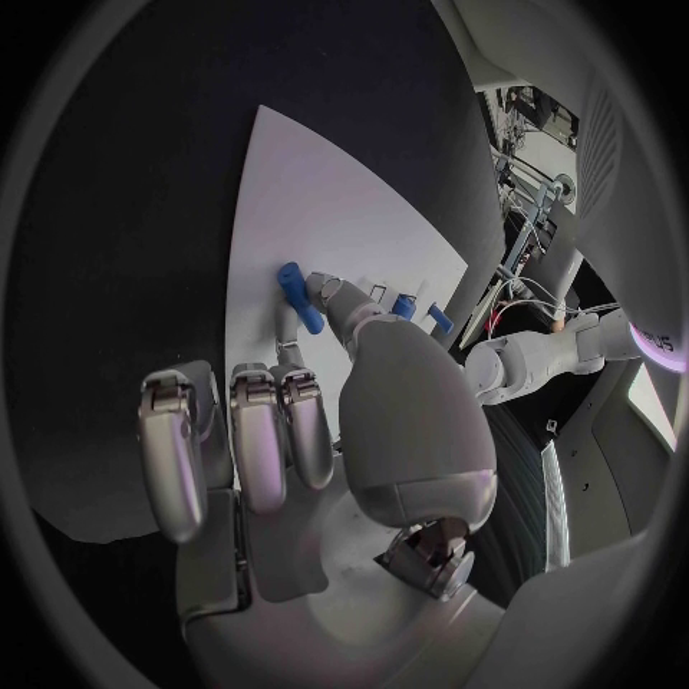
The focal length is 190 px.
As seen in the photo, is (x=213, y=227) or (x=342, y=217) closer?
(x=213, y=227)

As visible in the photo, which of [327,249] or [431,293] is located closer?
[327,249]

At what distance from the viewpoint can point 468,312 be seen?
1.836 feet

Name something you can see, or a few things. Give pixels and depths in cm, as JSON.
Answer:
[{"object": "board", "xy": [359, 203], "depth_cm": 12.4}]

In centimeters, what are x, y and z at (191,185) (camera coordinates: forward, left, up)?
(6.3, 7.0, 6.0)

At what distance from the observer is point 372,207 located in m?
0.132

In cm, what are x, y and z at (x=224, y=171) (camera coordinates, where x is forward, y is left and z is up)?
(7.0, 5.6, 6.8)

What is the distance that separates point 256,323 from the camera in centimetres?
12.8

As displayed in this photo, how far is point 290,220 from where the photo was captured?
0.338 ft

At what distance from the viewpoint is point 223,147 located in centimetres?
6.3

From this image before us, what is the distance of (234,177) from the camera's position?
7.4cm

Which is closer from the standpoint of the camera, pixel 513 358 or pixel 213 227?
pixel 213 227

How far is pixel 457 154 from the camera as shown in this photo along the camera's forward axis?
146mm

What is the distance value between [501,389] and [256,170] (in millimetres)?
465

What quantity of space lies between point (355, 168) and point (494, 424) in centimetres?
232.0

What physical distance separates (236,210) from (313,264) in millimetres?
61

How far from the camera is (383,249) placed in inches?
6.43

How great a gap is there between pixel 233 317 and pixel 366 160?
0.404ft
